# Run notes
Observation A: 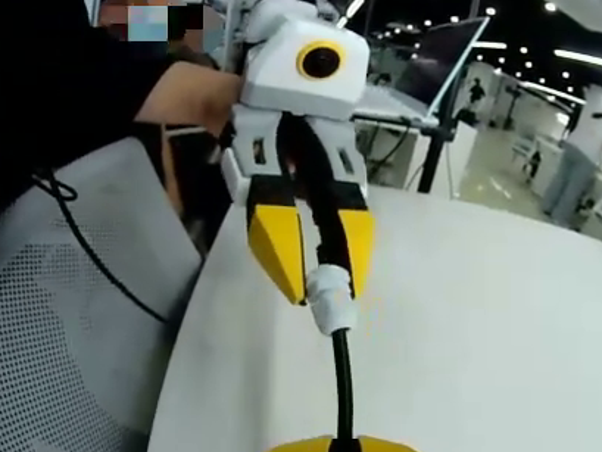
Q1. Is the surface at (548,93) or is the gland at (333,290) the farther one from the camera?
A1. the surface at (548,93)

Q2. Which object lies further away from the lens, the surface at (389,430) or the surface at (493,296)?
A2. the surface at (493,296)

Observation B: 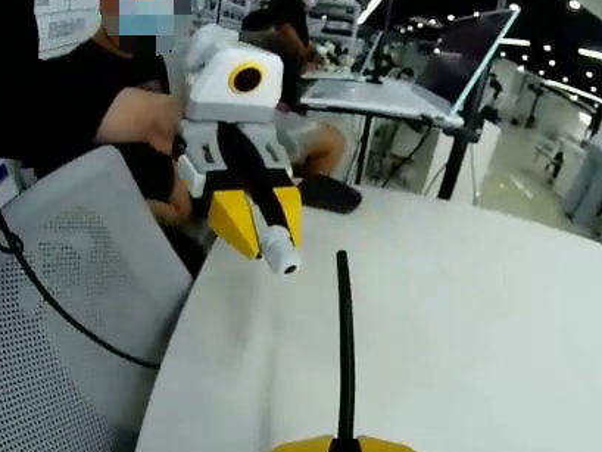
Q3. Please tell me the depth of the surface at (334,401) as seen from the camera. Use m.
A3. around 0.206 m

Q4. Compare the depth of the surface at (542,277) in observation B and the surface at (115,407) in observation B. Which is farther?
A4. the surface at (542,277) in observation B

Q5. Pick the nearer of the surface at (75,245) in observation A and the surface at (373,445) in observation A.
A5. the surface at (373,445) in observation A

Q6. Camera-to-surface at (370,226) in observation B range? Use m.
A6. around 0.422 m

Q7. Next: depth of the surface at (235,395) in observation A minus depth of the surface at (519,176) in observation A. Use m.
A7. around -3.364 m

